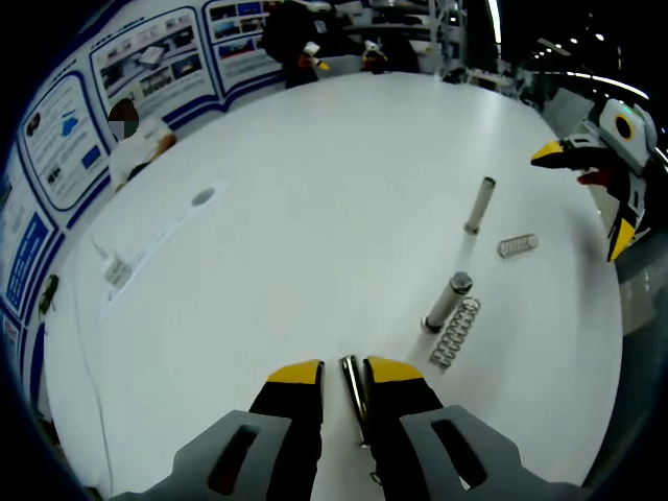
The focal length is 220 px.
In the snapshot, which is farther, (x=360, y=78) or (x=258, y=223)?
(x=360, y=78)

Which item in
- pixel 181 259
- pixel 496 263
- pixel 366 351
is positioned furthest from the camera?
pixel 181 259

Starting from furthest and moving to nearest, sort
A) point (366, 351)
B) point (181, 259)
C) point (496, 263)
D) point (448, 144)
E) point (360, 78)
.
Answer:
point (360, 78), point (448, 144), point (181, 259), point (496, 263), point (366, 351)

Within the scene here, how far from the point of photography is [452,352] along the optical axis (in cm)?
12.4

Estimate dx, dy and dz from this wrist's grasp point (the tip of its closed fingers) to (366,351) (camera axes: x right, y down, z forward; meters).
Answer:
(0.015, 0.004, 0.019)

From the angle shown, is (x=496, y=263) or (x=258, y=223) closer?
(x=496, y=263)

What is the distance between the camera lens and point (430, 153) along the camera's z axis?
28.0 cm

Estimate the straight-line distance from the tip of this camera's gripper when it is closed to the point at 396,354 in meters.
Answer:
0.04

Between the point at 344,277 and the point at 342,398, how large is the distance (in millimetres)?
90

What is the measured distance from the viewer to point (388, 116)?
40.0cm

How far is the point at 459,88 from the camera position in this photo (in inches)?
29.57

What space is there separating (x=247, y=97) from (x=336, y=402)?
2.38 meters

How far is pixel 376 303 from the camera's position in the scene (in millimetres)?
155

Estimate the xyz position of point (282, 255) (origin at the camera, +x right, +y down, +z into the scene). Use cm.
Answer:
(-5.0, -0.1, 19.2)

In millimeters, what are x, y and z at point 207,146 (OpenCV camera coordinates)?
(-335, -279, 440)

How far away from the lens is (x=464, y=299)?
0.15 meters

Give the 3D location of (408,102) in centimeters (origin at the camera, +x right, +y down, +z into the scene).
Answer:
(19.2, -42.3, 48.2)

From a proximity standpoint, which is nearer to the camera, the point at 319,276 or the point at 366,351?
the point at 366,351

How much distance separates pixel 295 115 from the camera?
0.47m

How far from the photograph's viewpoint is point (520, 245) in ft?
0.54

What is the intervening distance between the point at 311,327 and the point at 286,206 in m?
0.14

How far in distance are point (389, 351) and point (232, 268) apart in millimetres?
152

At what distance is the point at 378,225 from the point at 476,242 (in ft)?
0.31

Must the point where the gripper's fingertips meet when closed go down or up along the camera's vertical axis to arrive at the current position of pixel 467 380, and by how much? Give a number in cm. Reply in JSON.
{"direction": "down", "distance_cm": 2.4}

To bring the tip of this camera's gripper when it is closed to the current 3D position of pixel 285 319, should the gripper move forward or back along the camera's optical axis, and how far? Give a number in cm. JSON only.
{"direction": "forward", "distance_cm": 3.9}

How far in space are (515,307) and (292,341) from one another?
0.18 metres

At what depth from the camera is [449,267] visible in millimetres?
165
